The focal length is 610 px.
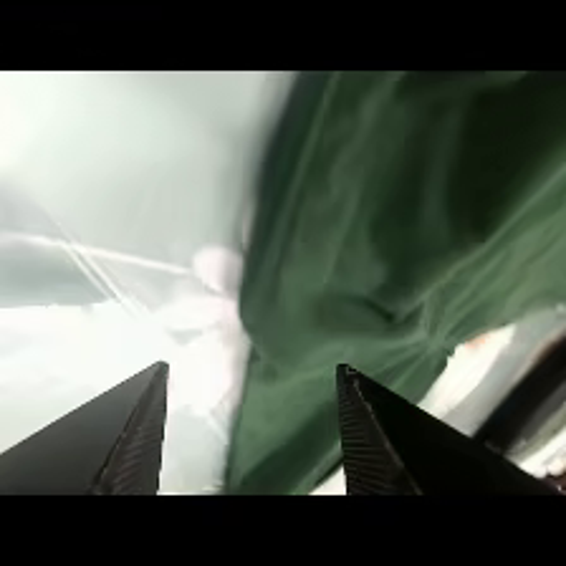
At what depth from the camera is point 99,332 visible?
172mm

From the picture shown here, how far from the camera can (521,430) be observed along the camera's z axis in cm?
86.2

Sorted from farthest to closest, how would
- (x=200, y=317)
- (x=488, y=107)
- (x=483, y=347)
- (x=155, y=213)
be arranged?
(x=483, y=347) → (x=488, y=107) → (x=200, y=317) → (x=155, y=213)

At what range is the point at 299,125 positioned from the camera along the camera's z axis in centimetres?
17.5

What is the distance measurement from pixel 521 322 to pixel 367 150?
41.9 centimetres

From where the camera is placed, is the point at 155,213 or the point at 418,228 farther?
the point at 418,228

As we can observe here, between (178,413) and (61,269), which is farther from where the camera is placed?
(178,413)

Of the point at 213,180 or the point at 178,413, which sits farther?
the point at 178,413

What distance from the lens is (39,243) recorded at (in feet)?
0.458

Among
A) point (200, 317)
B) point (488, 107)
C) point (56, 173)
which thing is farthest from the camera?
point (488, 107)

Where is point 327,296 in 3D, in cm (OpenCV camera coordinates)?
(2.7, 0.2, 25.5)

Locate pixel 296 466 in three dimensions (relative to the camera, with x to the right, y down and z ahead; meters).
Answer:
(0.020, 0.106, 0.371)

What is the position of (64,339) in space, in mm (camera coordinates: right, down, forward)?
(-54, 13, 164)

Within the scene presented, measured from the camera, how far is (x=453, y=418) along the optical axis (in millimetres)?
653

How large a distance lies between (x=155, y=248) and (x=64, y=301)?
0.028m

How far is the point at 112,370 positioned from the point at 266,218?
6.7cm

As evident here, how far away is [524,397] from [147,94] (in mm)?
833

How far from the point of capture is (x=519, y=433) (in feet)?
2.834

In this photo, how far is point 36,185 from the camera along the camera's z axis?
130 mm

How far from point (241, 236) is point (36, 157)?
7.6 centimetres

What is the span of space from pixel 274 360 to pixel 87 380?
0.311ft

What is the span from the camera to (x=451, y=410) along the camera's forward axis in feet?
2.024

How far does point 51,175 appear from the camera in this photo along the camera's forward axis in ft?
0.431
